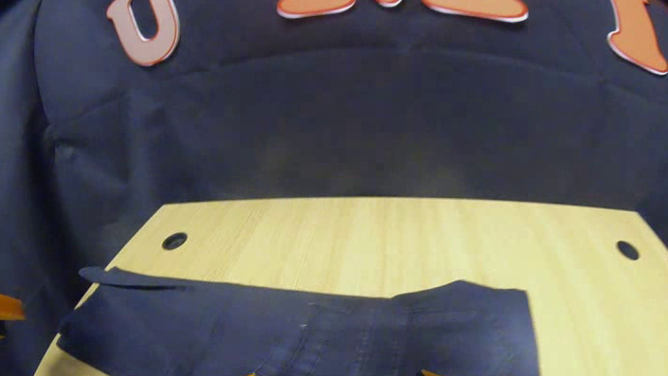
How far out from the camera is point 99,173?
683 millimetres

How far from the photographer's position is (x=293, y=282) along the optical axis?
40.2 cm

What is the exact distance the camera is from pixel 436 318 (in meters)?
0.277

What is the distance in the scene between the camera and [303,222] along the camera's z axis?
0.546 meters

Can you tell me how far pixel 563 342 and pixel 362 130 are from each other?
1.552ft

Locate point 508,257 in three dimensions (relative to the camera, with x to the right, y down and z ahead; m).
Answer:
(0.270, 0.107, 0.403)

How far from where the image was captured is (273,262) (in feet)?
1.470

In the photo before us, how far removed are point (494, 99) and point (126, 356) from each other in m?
0.668

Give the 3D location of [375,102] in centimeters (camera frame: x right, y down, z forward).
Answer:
(6.7, -16.1, 48.2)

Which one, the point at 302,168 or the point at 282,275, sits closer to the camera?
the point at 282,275

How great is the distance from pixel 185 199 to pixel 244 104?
0.339 meters

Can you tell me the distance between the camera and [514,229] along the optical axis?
46.5cm

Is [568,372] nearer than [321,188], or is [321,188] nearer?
[568,372]

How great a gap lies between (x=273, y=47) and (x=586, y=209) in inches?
28.17

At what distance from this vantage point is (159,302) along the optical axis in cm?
34.3

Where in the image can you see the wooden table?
[606, 351]

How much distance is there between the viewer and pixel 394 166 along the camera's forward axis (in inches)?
21.51

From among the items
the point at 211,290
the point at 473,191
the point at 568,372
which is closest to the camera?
the point at 568,372
